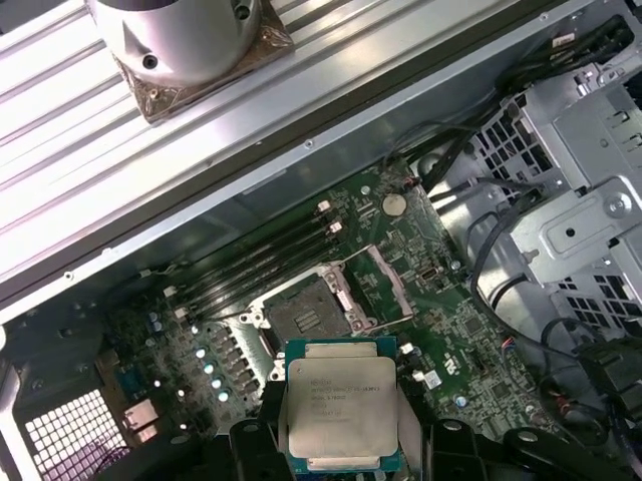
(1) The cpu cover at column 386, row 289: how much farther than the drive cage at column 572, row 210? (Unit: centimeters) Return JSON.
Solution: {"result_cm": 8.0}
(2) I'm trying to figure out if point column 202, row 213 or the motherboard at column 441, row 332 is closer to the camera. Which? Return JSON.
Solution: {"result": "point column 202, row 213"}
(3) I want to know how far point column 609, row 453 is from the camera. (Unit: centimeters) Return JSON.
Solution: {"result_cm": 31.7}
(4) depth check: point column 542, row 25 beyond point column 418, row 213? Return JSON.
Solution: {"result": false}
